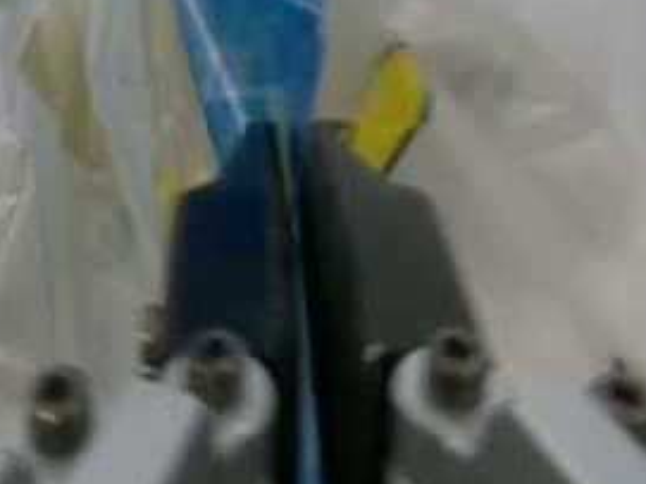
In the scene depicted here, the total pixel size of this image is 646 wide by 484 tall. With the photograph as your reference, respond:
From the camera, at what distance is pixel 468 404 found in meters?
0.09

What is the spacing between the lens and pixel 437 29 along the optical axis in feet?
0.80

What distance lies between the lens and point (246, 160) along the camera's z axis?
0.13 metres

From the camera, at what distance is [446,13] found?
24.3cm

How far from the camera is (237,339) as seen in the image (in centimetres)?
9.6

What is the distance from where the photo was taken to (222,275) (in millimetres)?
106
